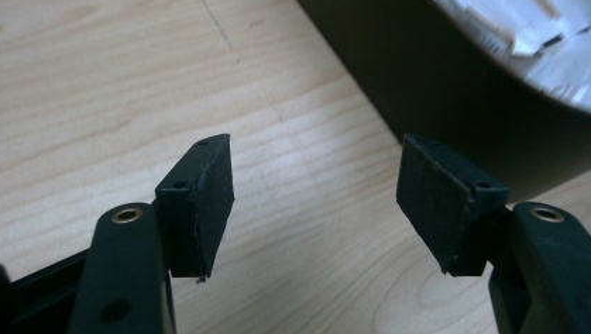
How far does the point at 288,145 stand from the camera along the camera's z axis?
14.7 cm

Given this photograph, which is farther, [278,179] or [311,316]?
[278,179]

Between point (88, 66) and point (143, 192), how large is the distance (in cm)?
8.4

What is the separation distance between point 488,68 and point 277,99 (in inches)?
3.76

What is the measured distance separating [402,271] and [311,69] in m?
0.115

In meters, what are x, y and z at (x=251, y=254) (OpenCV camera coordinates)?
(-0.017, 0.035, 0.121)

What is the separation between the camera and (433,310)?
117 mm

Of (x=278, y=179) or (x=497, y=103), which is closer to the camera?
(x=497, y=103)

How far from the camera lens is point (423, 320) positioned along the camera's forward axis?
4.54 inches

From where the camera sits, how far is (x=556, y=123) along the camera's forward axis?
0.307 ft

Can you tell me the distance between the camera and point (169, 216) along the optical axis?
73 mm

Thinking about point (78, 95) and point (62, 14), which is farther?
point (62, 14)

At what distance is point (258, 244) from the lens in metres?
0.124

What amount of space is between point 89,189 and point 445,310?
15.2 cm

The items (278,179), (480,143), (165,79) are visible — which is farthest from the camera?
(165,79)

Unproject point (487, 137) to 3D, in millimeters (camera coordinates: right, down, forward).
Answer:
(70, -11, 111)

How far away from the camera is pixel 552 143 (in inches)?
3.94

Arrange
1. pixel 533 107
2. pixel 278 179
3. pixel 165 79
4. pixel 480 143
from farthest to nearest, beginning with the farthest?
pixel 165 79
pixel 278 179
pixel 480 143
pixel 533 107

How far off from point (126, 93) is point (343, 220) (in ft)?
0.409

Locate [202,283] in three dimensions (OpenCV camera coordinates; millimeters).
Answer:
(-35, 44, 115)

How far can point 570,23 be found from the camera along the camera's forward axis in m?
0.136

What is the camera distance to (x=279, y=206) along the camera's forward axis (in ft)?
0.434

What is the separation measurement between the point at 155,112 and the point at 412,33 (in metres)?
0.122
